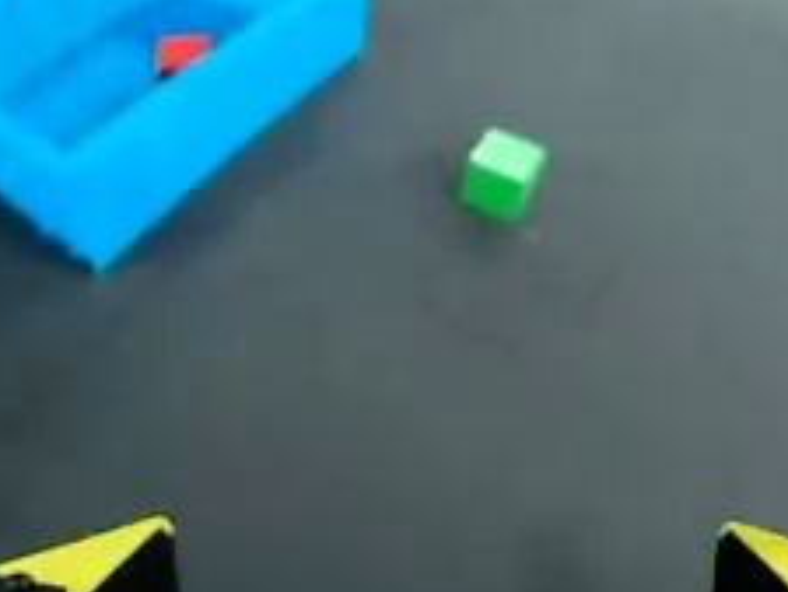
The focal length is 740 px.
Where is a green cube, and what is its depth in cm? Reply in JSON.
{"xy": [502, 176], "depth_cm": 35.0}
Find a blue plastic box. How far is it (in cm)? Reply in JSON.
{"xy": [43, 103], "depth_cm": 37.3}
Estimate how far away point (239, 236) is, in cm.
33.6
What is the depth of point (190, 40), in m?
0.378
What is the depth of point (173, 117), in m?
0.310
